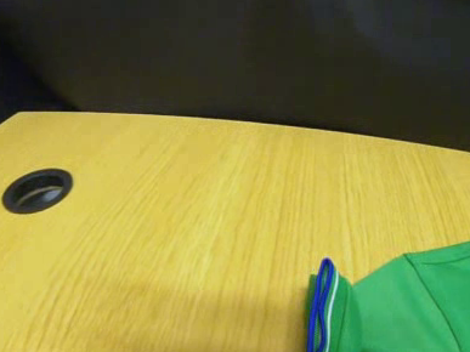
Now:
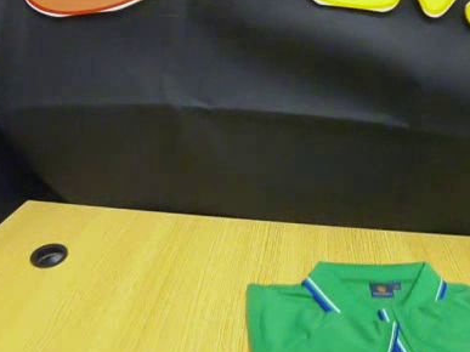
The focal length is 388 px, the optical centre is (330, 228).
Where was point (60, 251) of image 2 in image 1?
[60, 183]
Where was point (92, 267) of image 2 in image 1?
[124, 204]
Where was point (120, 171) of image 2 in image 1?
[179, 56]
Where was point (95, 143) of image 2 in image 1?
[141, 12]
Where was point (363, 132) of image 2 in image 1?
out of view
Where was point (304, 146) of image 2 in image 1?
out of view
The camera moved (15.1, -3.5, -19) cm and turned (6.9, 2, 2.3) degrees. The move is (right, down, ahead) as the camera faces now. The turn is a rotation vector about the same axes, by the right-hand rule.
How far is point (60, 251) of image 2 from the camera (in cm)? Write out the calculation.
In image 1: (60, 183)
Lens distortion: too large to triangulate
Estimated depth: about 40.7 cm
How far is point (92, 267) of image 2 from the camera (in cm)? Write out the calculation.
In image 1: (124, 204)
Lens distortion: too large to triangulate
Estimated depth: about 39.7 cm
